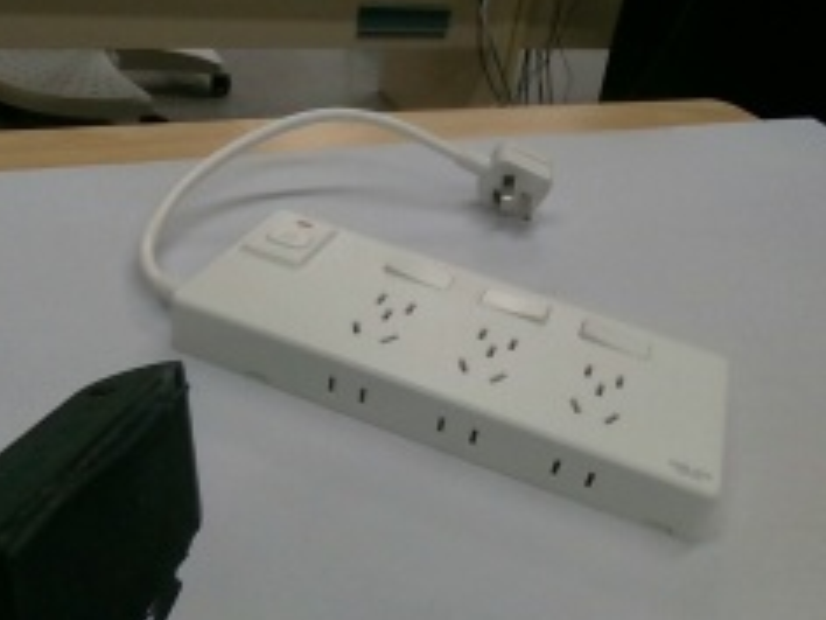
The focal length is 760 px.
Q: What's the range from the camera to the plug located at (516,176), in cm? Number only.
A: 41.7
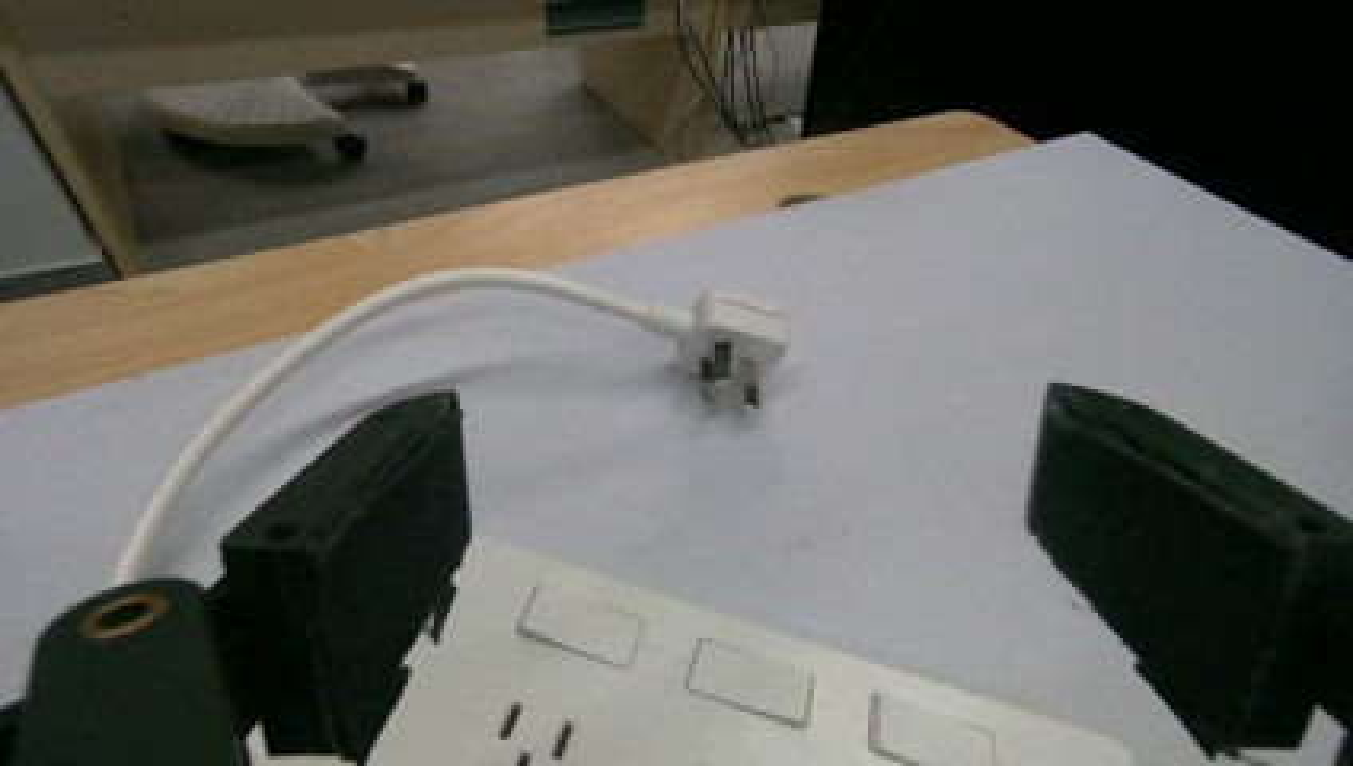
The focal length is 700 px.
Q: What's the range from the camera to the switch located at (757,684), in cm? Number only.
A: 16.6
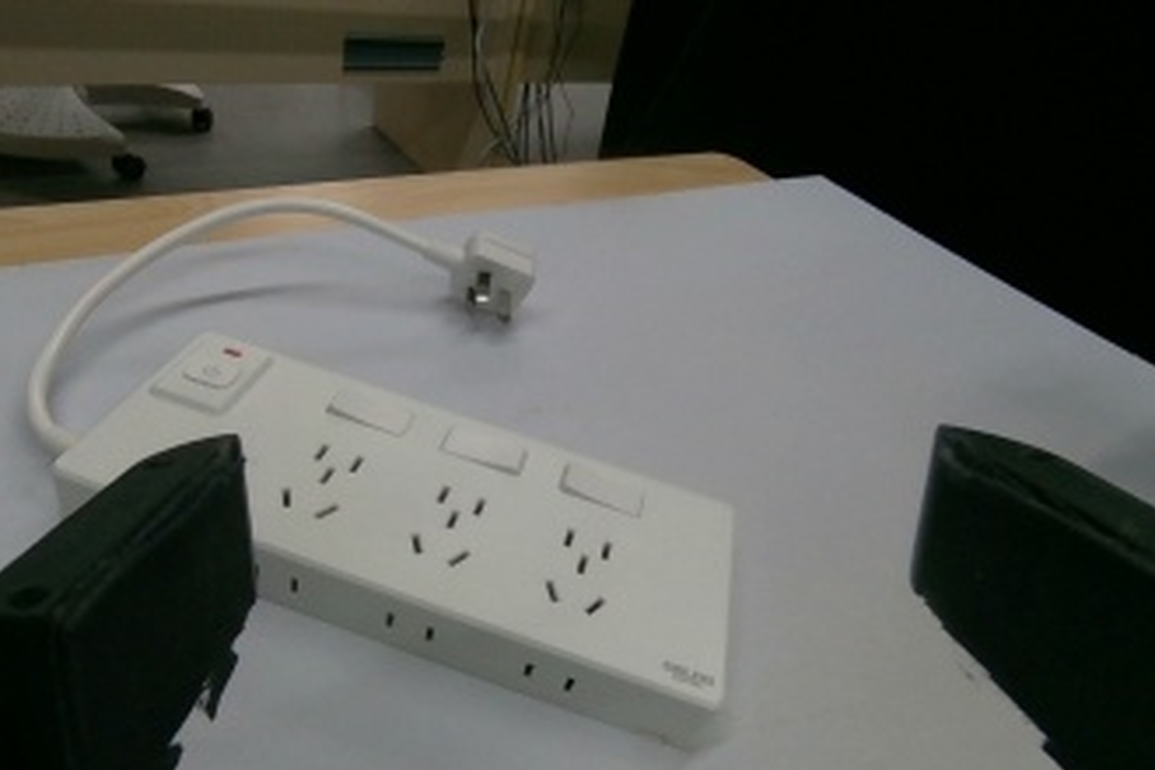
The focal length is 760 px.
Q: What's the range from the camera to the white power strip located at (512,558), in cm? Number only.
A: 23.9
